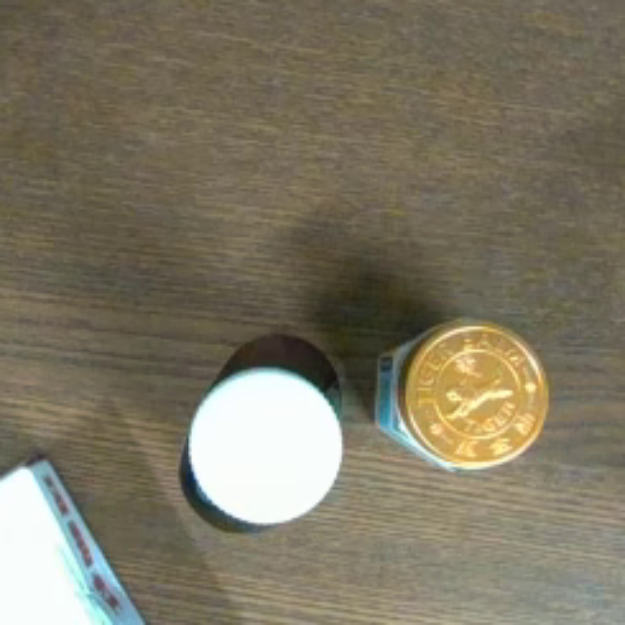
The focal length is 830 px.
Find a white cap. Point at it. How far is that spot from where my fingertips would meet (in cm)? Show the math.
Where the fingertips would meet: at (253, 604), depth ≈ 9.5 cm
White cap: at (266, 432), depth ≈ 16.1 cm
Ahead = object depth - fingertip depth = 16.1 - 9.5 = 6.6 cm
Right of the fingertips ≈ 0.2 cm
Down from the fingertips ≈ -1.0 cm
Distance = √(ahead² + right² + down²) = √(6.6² + 0.2² + (-1.0)²) = 6.7 cm
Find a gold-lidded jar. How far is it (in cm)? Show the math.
Pixel: (465, 396)
Edge pixels: (461, 320), (461, 468)
Span in pixels = 468 - 320 = 148 px
Real span ≈ 3.9 cm
Depth = focal length × real span / span in pixels = 830 × 3.9 / 148 = 21.9 cm
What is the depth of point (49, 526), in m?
0.235
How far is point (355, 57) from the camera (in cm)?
28.6
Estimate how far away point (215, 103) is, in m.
0.283
